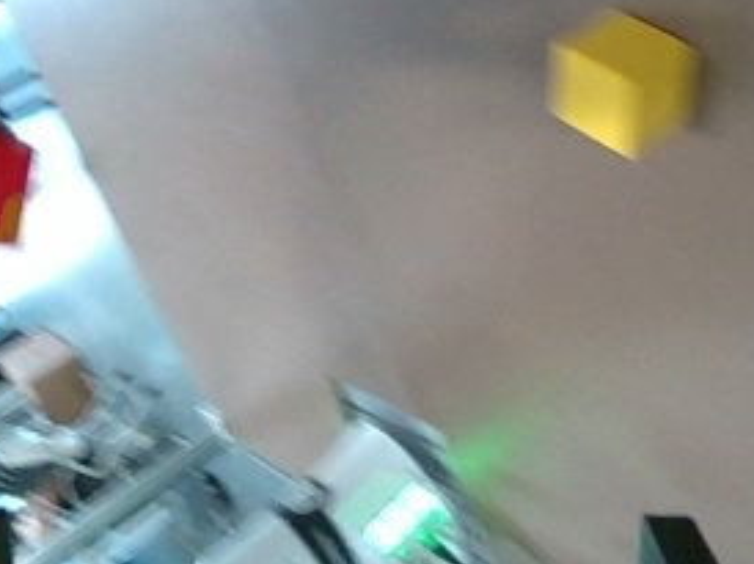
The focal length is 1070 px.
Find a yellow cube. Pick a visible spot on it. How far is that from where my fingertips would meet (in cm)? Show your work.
Where the fingertips would meet: at (338, 540), depth ≈ 16.4 cm
Yellow cube: at (626, 78), depth ≈ 52.9 cm
Ahead = object depth − fingertip depth = 52.9 − 16.4 = 36.5 cm
Right of the fingertips ≈ 11.8 cm
Down from the fingertips ≈ -9.7 cm
Total distance = √(ahead² + right² + down²) = √(36.5² + 11.8² + (-9.7)²) = 39.6 cm
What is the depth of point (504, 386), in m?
0.89
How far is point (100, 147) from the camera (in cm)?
148.3
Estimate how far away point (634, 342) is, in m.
0.71
